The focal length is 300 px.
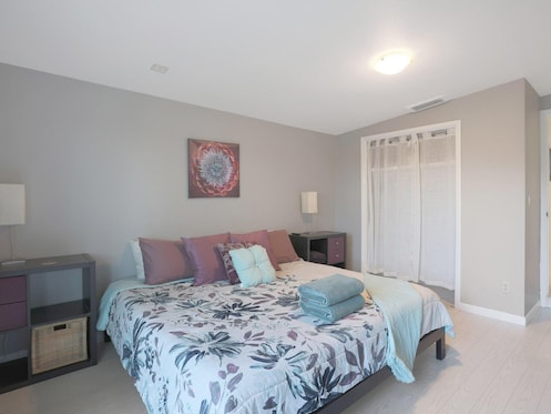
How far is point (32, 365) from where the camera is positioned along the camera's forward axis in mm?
2217

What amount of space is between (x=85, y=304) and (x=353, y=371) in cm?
211

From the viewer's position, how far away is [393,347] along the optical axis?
5.97 ft

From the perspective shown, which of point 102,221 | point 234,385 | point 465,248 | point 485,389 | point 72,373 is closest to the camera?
point 234,385

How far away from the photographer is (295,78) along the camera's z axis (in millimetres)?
2805

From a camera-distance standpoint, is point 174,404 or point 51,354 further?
point 51,354

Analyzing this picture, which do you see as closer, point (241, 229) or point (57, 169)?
point (57, 169)

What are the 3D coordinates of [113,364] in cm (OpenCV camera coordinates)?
(-125, 123, 245)

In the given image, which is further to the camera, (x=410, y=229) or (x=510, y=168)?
(x=410, y=229)

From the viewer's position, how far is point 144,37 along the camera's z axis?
2.11 m

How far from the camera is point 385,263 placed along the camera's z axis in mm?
4231

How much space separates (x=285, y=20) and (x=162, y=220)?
2.13 m

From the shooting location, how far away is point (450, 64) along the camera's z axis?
261 centimetres

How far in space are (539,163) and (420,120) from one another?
1.43 m

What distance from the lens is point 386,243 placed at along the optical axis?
421 centimetres

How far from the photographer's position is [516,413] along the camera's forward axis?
1.73 meters

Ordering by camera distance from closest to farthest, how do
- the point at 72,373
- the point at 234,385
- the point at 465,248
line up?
the point at 234,385 < the point at 72,373 < the point at 465,248

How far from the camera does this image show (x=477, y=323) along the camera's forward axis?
301cm

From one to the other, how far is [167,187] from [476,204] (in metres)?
3.35

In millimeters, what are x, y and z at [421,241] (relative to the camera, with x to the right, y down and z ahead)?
(1901, 444, 3805)

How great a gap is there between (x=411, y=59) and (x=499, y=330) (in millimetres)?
2688

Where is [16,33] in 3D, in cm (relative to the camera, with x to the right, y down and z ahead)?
(-167, -112, 206)

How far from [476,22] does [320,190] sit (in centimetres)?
287
